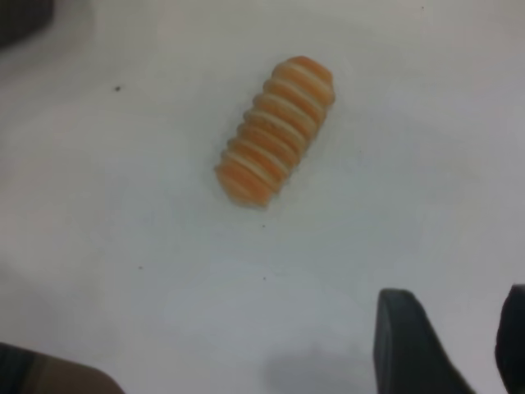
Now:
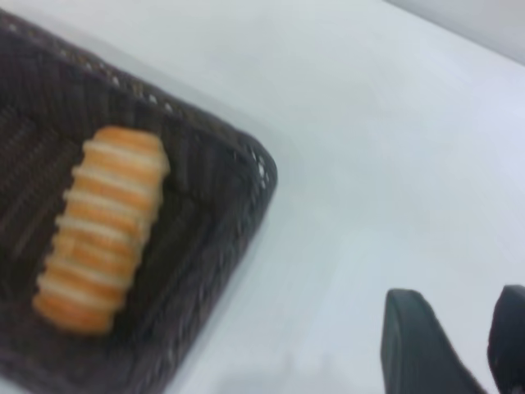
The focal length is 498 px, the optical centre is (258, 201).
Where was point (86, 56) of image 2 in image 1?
out of view
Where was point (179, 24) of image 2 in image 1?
out of view
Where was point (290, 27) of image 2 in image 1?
out of view
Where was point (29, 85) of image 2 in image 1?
out of view
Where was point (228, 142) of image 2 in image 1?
out of view
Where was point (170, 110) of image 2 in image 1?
out of view
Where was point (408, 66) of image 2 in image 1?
out of view
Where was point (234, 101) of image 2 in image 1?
out of view
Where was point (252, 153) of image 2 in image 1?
out of view
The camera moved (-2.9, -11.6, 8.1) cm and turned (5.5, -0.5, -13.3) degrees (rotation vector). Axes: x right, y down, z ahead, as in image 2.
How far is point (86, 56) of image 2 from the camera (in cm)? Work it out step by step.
Same point in image 1: out of view, so can't triangulate
Estimated depth ≈ 33.0 cm
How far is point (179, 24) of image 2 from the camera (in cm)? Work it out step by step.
Same point in image 1: out of view, so can't triangulate
Estimated depth ≈ 47.5 cm
